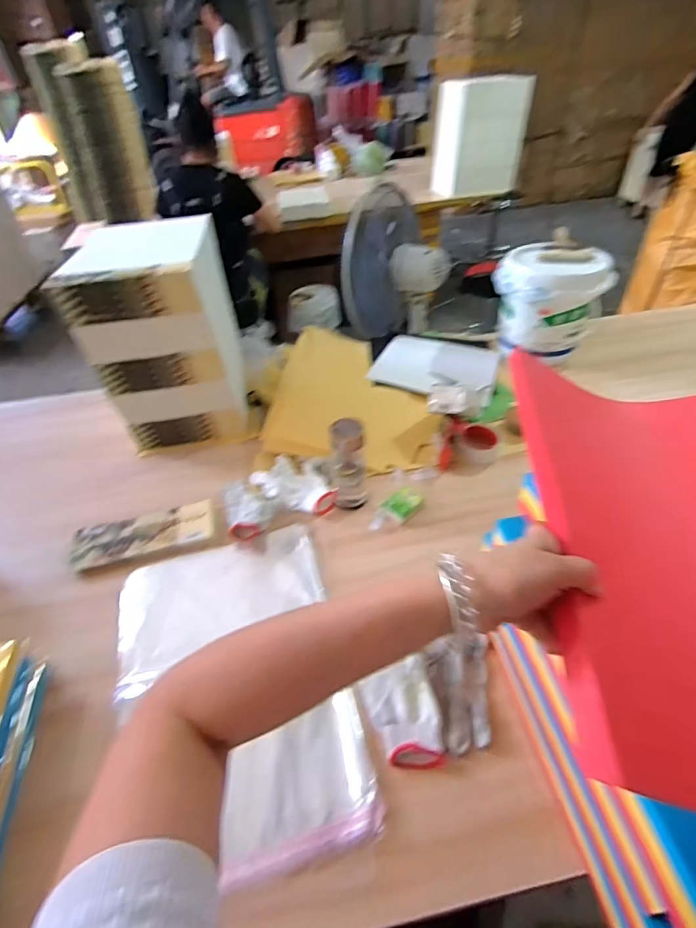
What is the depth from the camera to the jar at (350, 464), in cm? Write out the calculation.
Opposite edges: (346, 417), (348, 510)
Actual size across the view ≈ 18.2 cm
Apparent size = √((348 - 346)² + (510 - 417)²) = 93 px
Focal length ≈ 450 px
Distance = focal length × actual size / apparent size = 450 × 18.2 / 93 = 88.1 cm
